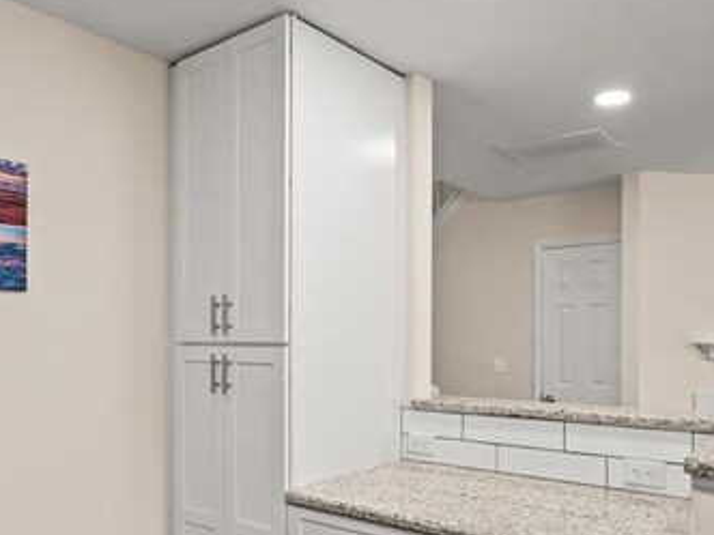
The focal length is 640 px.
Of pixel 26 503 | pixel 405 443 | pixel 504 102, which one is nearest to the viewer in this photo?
pixel 26 503

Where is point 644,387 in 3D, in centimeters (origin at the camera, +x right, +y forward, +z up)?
(192, 409, -80)

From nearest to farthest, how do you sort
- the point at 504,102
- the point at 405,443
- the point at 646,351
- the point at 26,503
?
the point at 26,503
the point at 405,443
the point at 504,102
the point at 646,351

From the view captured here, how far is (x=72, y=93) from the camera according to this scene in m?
2.40

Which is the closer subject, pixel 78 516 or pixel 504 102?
pixel 78 516

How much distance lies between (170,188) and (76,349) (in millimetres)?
730

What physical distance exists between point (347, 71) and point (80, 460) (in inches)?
66.5

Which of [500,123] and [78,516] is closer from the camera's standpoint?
[78,516]

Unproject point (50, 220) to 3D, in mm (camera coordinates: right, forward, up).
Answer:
(-1023, 2292, 147)

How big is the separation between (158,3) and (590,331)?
3584 millimetres

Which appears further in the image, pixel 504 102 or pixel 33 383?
pixel 504 102

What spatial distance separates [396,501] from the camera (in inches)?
75.8

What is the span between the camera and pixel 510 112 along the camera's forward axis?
10.3 ft

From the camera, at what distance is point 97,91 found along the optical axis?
2475 millimetres

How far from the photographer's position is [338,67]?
2442 mm

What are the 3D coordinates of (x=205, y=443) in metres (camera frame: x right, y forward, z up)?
(-0.56, 2.39, -0.66)

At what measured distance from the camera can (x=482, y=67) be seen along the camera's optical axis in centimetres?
266

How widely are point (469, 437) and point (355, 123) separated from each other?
127 centimetres

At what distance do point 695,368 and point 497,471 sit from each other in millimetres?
2568

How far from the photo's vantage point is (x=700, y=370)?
13.6ft

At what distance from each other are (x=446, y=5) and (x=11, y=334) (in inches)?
69.2

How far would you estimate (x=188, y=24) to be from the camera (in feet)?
7.82

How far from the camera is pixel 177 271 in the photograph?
2573 millimetres
